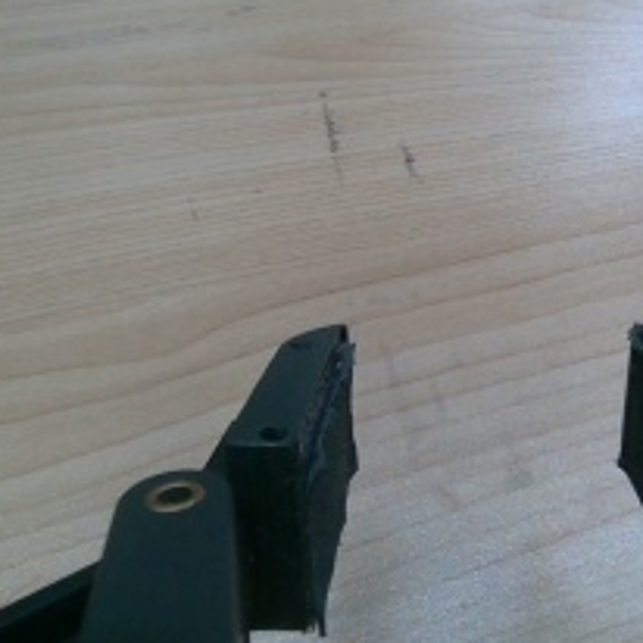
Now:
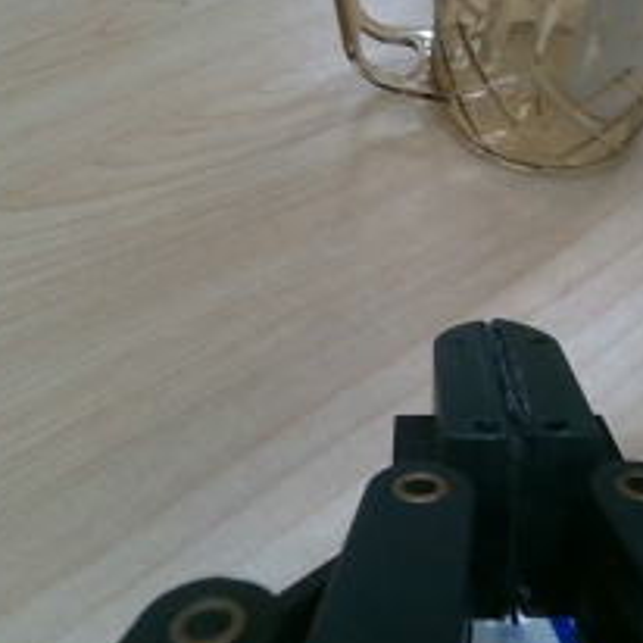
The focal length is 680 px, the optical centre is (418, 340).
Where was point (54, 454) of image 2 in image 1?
[579, 162]
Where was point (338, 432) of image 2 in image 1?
out of view
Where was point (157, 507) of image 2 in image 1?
out of view
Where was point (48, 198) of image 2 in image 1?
[573, 15]
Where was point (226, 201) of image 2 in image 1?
out of view
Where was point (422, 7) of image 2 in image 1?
out of view
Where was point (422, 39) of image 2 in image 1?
out of view
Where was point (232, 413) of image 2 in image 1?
out of view
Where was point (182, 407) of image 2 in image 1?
out of view
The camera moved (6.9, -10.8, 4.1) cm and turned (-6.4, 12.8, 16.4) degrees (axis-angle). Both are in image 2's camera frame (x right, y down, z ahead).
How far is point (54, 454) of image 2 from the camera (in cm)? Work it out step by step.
In image 1: (579, 162)
Lens distortion: small
With the camera's turn undone = (579, 162) rotated by (6.4, -12.8, -16.4) degrees = (361, 65)
Parallax in y = 65 - 454 = -389 px
Pixels from centre = 65 - 340 = -275 px
Depth = (focal length * move down - pixels from centre * move ahead) / parallax = (680 * (-10.8) - (-275) * 4.1) / (-389) = (-7344 - (-1127.5)) / (-389) = -6216.5 / (-389) = 16.0 cm
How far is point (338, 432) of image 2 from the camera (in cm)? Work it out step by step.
In image 1: out of view, so can't triangulate
Estimated depth ~ 16.4 cm
